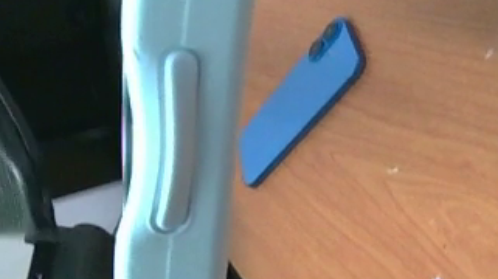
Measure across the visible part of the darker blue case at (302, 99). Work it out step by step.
Actual size: about 15.0 cm
Edge pixels: (242, 173), (357, 34)
Size in the image = sqrt((357 - 242)^2 + (173 - 34)^2) = 180 px
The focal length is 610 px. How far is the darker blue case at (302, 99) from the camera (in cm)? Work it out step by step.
Depth = focal length * actual size / size in the image = 610 * 15.0 / 180 = 50.8 cm
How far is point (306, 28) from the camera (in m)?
0.529
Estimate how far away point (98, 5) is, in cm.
17.9
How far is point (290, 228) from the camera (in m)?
0.448
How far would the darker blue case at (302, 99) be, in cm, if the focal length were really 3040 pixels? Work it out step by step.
Depth = focal length * actual size / size in the image = 3040 * 15.0 / 180 = 253.3 cm
